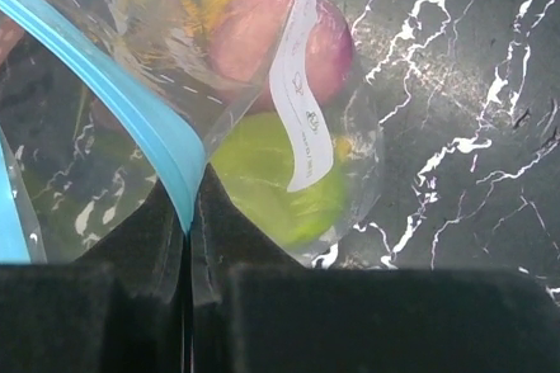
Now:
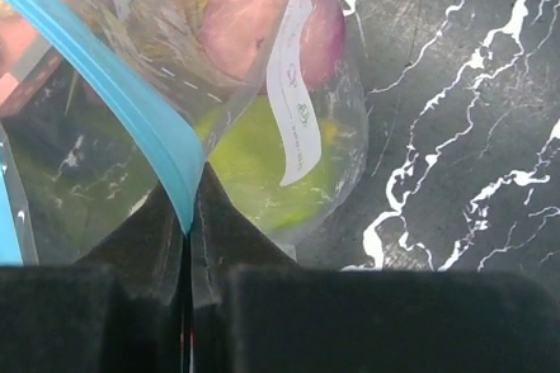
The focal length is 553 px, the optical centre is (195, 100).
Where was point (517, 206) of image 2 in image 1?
[463, 174]
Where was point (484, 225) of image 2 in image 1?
[434, 197]
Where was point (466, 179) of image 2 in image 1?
[411, 151]
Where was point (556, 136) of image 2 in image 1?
[493, 99]
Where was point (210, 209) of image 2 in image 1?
on the gripper
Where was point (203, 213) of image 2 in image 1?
on the gripper
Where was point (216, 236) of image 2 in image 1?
on the gripper
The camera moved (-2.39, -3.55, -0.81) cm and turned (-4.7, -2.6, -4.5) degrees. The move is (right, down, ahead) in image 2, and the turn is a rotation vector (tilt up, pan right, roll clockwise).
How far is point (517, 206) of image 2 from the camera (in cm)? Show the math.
Match in image 1: (463, 174)
Lens distortion: small
Without the rotation = (463, 174) rotated by (4.7, 2.6, 4.5) degrees = (487, 151)
Parallax in y = 151 - 206 = -55 px
Pixels from centre = 151 - 100 = 51 px
Depth = (focal length * move down - pixels from centre * move ahead) / parallax = (553 * (-3.55) - 51 * (-0.81)) / (-55) = (-1963.15 - (-41.31)) / (-55) = -1921.84 / (-55) = 34.9 cm
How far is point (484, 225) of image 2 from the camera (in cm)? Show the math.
Match in image 1: (434, 197)
Lens distortion: small
Without the rotation = (434, 197) rotated by (4.7, 2.6, 4.5) degrees = (454, 172)
Parallax in y = 172 - 225 = -53 px
Pixels from centre = 172 - 100 = 72 px
Depth = (focal length * move down - pixels from centre * move ahead) / parallax = (553 * (-3.55) - 72 * (-0.81)) / (-53) = (-1963.15 - (-58.32)) / (-53) = -1904.83 / (-53) = 35.9 cm
